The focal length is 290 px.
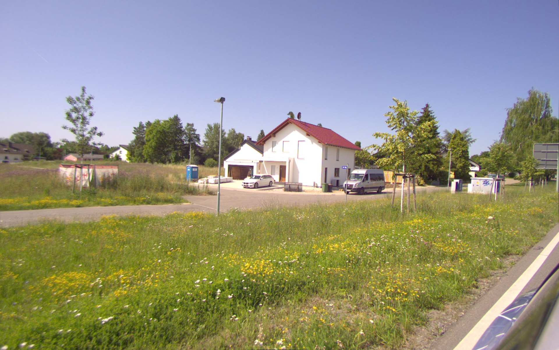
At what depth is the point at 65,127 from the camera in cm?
1502

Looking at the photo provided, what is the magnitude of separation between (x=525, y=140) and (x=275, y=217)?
59.7 meters

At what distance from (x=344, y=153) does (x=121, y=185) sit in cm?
2830

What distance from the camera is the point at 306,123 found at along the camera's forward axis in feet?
126

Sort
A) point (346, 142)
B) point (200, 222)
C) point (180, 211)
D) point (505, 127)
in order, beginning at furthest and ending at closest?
point (505, 127), point (346, 142), point (180, 211), point (200, 222)

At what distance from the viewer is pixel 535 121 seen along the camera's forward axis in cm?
4993

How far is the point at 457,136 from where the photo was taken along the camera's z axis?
6392 cm

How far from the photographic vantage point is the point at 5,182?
15761 mm

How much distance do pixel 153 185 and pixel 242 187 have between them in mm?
12123

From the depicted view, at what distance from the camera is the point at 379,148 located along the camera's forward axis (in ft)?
35.6

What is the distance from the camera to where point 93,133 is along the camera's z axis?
612 inches

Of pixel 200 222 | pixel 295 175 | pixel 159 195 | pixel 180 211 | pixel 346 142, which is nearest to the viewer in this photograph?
pixel 200 222

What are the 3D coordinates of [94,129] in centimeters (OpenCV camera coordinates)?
(-952, -215, 1516)

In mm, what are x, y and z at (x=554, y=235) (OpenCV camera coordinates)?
(6886, 1506, 7144)

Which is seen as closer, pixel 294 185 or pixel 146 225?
pixel 146 225

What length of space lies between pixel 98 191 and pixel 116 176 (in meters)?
3.79

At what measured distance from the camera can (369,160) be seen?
55.5 m

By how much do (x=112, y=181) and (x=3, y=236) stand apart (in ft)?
40.7

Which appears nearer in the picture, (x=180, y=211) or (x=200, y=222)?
(x=200, y=222)

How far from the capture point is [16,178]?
59.4 feet

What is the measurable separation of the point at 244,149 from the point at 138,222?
64.6 meters

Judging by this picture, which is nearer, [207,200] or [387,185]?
[207,200]

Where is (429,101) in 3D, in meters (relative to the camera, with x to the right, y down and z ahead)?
(26.66, -11.66, 50.12)
